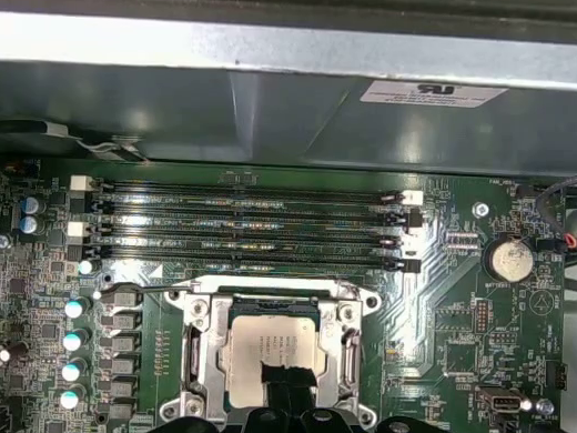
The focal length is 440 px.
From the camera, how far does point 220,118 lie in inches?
5.73

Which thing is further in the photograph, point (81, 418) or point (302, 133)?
point (81, 418)

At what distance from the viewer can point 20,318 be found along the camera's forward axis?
7.97 inches

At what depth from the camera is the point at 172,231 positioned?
0.21 metres

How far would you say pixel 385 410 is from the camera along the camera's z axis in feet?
0.71

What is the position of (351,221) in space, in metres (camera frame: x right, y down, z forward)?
(0.030, 0.002, 0.216)

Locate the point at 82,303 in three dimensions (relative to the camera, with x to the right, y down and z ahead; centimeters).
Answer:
(-9.7, 4.1, 20.0)

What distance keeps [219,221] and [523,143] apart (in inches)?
5.11

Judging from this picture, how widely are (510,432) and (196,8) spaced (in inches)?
9.41

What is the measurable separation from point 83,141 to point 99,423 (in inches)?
5.26

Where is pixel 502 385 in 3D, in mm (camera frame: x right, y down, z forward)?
(106, 84, 223)

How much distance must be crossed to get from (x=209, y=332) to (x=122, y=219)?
0.222 ft

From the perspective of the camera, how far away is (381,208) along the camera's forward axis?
21.6 centimetres

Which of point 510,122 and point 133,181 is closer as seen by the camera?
point 510,122

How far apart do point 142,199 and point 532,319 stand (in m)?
0.20

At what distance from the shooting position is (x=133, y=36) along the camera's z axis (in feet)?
0.20

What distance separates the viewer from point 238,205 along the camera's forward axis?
0.21 m

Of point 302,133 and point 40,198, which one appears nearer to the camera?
point 302,133

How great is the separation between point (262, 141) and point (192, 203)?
0.06 meters

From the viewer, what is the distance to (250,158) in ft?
0.65

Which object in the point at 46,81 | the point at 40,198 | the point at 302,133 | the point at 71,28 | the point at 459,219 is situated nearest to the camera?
the point at 71,28

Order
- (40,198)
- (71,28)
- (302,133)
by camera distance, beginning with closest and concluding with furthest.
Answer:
(71,28)
(302,133)
(40,198)

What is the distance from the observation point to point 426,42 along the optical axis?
6.6cm
